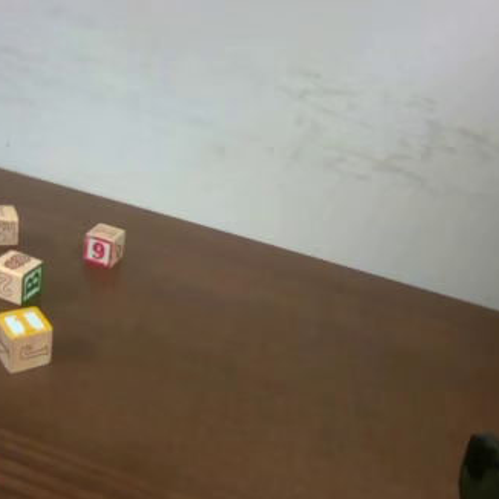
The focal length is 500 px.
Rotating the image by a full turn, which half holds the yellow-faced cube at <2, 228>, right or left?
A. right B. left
B. left
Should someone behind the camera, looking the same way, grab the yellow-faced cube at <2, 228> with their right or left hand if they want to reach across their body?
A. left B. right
B. right
